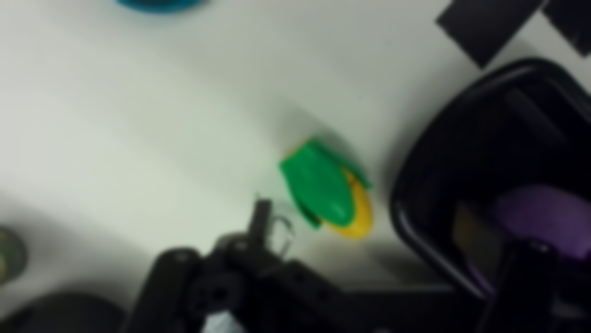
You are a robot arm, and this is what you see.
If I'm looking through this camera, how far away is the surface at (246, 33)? 23 cm
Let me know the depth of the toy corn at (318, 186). 21 cm
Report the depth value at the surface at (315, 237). 25 cm
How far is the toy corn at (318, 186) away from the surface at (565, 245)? 14 cm
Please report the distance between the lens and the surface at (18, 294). 25 cm
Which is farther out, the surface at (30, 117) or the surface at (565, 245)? The surface at (30, 117)
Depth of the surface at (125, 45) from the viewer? 23 cm
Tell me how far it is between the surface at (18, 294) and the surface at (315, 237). 22 cm
